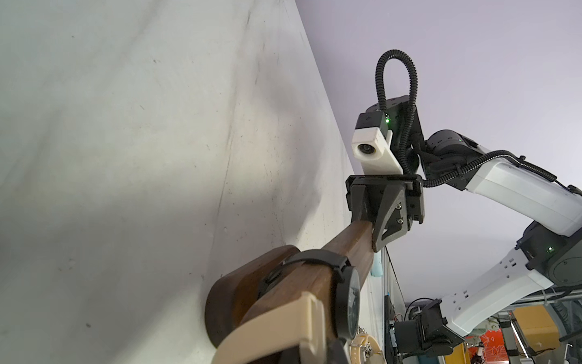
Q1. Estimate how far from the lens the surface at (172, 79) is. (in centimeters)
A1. 21.4

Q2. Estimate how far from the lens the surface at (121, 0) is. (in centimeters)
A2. 19.4

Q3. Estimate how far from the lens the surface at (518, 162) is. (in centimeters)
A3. 38.8

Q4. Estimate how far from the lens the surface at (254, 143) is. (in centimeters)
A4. 29.5

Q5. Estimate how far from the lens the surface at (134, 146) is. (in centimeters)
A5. 16.9

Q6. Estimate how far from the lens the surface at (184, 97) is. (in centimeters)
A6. 22.0

